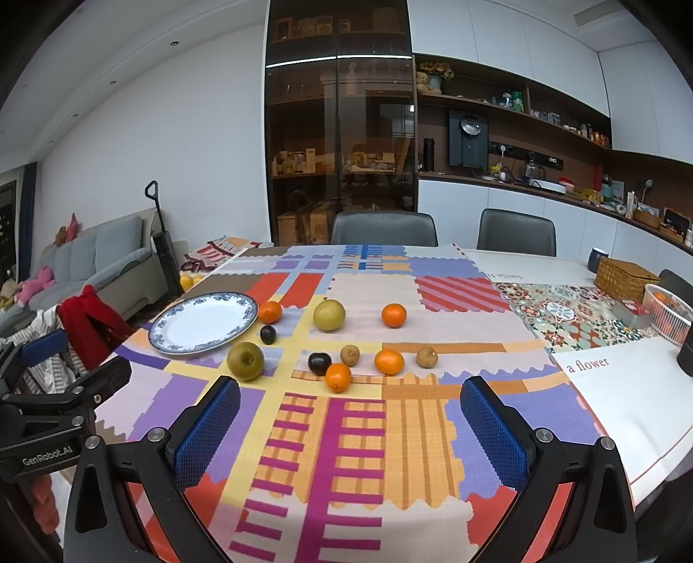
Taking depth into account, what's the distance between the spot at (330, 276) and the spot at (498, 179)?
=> around 138.9 cm
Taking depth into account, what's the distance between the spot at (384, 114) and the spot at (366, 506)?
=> around 164.4 cm
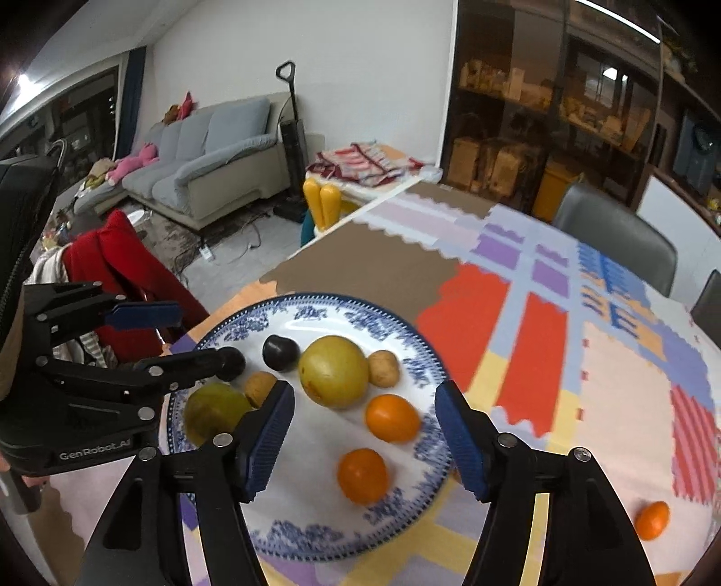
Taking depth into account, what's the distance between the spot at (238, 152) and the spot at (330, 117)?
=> around 61.7 cm
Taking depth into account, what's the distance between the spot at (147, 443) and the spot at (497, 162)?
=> around 131.1 cm
